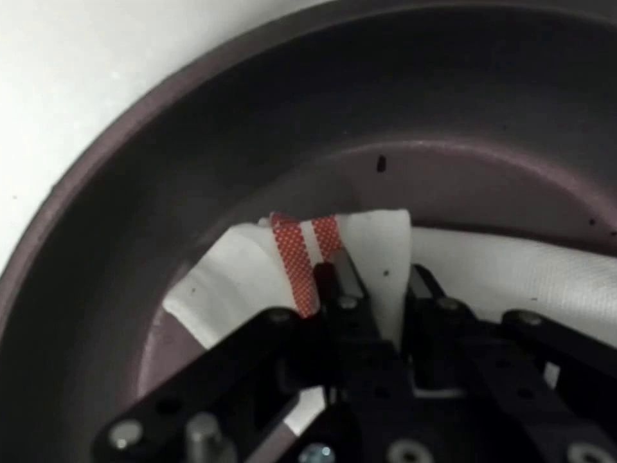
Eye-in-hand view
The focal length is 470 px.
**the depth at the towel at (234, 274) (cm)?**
18.1 cm

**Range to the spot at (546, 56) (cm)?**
15.0 cm

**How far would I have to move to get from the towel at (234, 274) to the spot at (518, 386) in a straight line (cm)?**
11.3 cm

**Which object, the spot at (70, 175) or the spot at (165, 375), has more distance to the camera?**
The spot at (165, 375)

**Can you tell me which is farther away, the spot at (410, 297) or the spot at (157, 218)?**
The spot at (157, 218)

